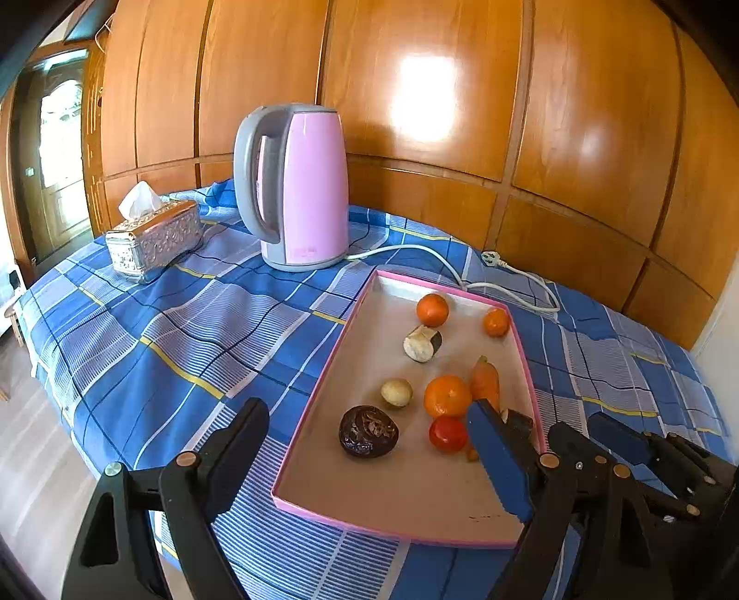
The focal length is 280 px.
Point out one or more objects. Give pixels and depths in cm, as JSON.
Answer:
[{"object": "silver tissue box", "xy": [154, 237], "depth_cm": 35.3}]

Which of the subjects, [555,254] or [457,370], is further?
[555,254]

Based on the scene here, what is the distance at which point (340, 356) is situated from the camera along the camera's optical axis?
0.835 feet

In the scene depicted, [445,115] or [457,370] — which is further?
[445,115]

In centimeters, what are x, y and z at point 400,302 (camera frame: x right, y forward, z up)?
(4.3, 36.5, 2.5)

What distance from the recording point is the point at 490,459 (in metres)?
0.08

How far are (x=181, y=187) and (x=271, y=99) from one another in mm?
396

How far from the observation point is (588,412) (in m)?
0.24

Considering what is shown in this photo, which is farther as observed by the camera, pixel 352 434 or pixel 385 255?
pixel 385 255

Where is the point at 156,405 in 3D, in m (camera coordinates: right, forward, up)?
(-0.189, 0.196, -0.076)

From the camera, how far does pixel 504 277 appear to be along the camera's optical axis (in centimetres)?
46.4

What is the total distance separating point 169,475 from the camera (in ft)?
0.19

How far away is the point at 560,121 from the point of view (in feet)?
1.07

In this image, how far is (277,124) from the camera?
27.2cm

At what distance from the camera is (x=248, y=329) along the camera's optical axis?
298 mm

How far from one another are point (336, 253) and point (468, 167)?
298 millimetres

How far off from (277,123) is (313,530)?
40.4cm

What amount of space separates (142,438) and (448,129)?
24.22 inches
